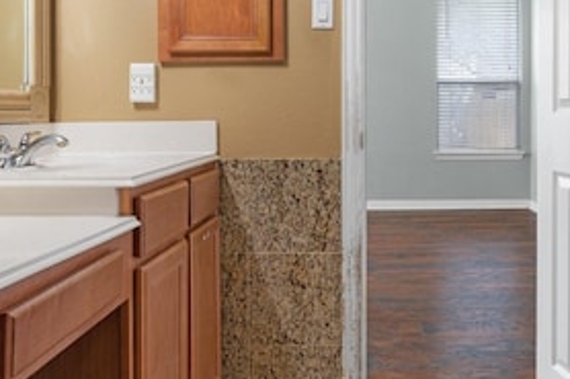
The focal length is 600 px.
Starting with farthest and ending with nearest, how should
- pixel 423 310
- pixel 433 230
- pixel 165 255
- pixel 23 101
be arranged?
pixel 433 230 → pixel 423 310 → pixel 23 101 → pixel 165 255

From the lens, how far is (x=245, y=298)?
6.81ft

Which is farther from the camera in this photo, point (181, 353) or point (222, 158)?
point (222, 158)

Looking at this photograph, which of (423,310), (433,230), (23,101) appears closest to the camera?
(23,101)

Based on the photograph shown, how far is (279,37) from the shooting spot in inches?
78.0

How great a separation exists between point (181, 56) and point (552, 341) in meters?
1.52

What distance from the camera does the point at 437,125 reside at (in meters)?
5.57

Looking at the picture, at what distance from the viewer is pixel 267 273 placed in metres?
2.06

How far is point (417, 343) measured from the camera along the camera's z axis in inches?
105

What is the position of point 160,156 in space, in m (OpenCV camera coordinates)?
(-0.37, -0.11, 1.91)

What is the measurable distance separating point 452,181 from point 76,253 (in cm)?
492

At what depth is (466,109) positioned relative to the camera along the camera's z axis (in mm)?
5525

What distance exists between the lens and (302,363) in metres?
2.08

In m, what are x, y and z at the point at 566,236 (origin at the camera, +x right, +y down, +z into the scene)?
(0.86, 0.14, 1.74)

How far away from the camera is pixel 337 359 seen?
6.79 feet

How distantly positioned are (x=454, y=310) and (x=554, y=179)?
1.39 meters

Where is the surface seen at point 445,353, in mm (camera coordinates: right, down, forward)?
(689, 683, 2547)

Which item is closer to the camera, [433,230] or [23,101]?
[23,101]

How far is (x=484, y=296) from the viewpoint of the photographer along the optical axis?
10.6 feet

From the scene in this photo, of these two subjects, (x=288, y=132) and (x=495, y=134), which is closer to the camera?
(x=288, y=132)

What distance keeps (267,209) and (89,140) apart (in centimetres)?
65

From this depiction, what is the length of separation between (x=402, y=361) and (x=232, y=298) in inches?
33.8

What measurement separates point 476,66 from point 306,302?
4.12 meters
